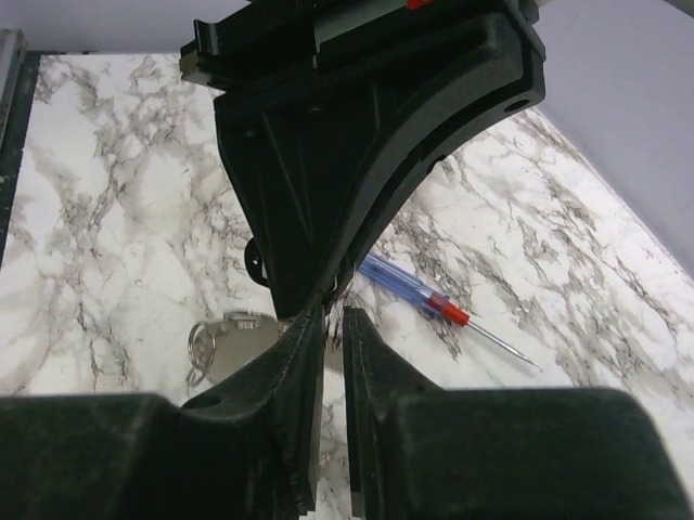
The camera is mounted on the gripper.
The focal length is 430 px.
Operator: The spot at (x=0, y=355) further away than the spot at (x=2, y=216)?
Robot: No.
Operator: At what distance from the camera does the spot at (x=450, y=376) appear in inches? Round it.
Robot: 15
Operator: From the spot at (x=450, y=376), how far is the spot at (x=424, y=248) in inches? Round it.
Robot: 6
